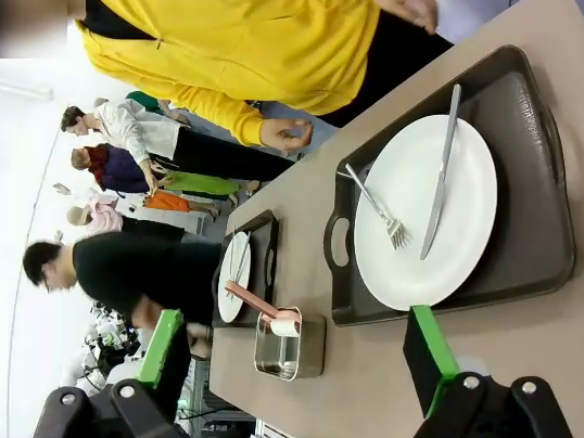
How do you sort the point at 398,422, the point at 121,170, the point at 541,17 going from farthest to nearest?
the point at 121,170 → the point at 398,422 → the point at 541,17

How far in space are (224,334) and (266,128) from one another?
62.0cm

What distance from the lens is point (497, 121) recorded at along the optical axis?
418 millimetres

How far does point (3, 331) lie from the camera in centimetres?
354.7

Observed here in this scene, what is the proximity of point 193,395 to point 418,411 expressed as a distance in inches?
70.91

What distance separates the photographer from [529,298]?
0.339 metres

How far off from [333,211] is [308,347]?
235mm

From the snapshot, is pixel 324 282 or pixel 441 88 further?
pixel 324 282

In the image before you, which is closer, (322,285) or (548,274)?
(548,274)

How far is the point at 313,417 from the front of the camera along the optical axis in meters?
0.622

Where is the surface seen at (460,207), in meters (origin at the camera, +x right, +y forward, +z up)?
(0.199, 0.438, 0.013)

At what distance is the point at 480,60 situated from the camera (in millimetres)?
458

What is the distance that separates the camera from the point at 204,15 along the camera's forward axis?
25.06 inches

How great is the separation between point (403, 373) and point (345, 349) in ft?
0.446

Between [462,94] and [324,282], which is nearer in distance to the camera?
[462,94]

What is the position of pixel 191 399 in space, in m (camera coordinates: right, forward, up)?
(-0.542, 1.919, -0.967)

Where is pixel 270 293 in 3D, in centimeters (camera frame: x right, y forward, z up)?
(-4.8, 88.2, -16.8)

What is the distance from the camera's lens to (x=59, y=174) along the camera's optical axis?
14.167 ft

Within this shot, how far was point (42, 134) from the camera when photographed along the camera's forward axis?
4296 mm

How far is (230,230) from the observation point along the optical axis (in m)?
1.282

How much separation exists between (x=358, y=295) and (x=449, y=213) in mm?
210

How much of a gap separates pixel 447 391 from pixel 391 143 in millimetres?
509

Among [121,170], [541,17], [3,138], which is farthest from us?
[3,138]
